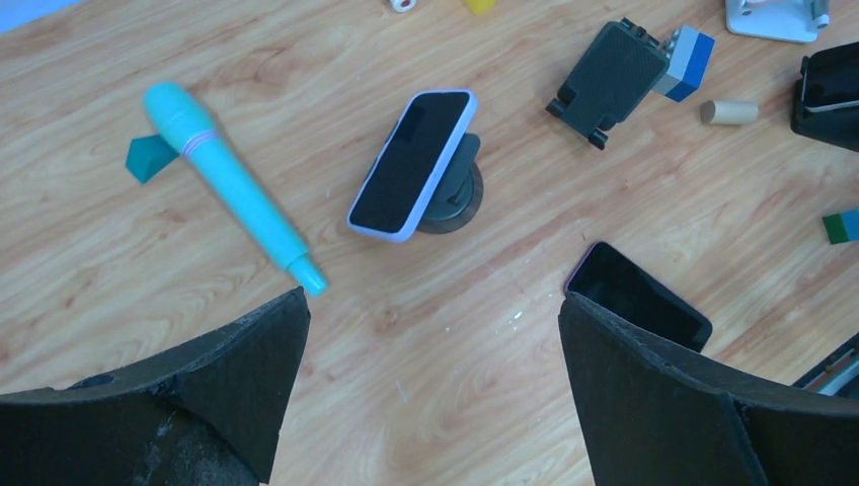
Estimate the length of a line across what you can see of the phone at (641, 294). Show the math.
Actual size ≈ 14.7 cm
Opposite edges: (579, 264), (711, 328)
Apparent size = √((711 − 579)² + (328 − 264)²) = 147 px
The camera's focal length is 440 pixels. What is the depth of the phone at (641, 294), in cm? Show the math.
Depth = focal length × actual size / apparent size = 440 × 14.7 / 147 = 44.0 cm
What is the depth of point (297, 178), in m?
0.425
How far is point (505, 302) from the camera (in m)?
0.426
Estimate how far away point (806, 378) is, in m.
0.447
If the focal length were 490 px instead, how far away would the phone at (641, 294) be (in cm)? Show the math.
Depth = focal length × actual size / apparent size = 490 × 14.7 / 147 = 49.0 cm
